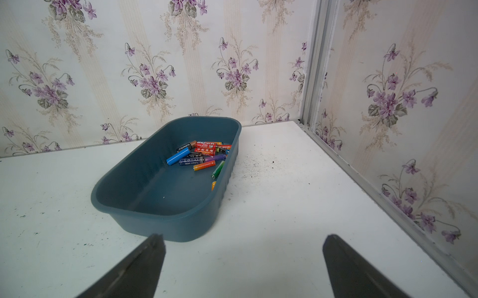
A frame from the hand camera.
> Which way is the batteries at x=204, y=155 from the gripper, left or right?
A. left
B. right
A
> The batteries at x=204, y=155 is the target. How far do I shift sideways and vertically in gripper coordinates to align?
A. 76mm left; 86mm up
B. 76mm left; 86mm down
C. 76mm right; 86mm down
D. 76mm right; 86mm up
B
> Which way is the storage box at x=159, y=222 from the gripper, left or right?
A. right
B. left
B
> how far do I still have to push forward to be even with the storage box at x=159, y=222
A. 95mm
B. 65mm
B
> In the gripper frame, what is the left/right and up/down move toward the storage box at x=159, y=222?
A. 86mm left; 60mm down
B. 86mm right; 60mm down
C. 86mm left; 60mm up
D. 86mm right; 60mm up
A
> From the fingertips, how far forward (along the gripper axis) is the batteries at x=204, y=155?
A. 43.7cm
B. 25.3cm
B
